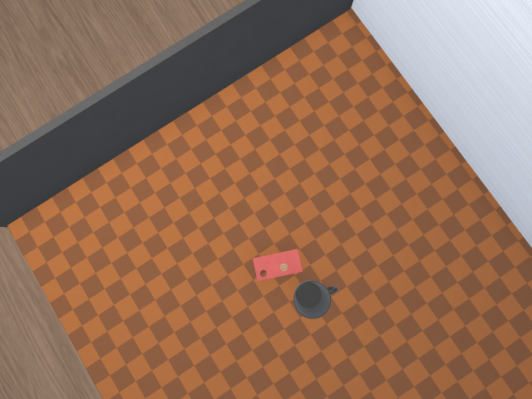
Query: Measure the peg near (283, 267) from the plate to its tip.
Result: ~0.3 inches.
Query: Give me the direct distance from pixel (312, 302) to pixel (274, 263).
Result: ~6.4 inches.
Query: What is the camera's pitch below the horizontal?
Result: ~82°.
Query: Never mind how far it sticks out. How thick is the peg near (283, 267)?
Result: ~0.8 inches.
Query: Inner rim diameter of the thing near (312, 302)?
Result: ~3.3 inches.
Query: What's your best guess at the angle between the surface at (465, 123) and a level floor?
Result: ~90°.
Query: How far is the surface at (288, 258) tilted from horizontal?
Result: ~0°.
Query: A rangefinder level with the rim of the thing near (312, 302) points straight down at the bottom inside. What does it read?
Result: ~4.3 inches.
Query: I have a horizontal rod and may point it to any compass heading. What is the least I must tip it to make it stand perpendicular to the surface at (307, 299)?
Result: ~90°.
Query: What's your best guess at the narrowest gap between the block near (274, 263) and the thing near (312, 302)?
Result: ~0.9 inches.
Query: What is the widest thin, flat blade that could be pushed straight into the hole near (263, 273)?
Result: ~0.7 inches.
